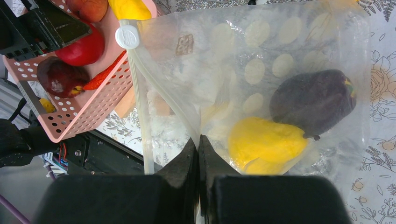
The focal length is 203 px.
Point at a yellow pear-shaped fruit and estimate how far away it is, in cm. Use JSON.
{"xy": [264, 140], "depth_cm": 21.6}
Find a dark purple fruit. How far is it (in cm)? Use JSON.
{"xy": [313, 100], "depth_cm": 25.2}
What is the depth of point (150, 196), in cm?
3.2
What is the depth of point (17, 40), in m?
0.260
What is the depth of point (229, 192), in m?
0.033
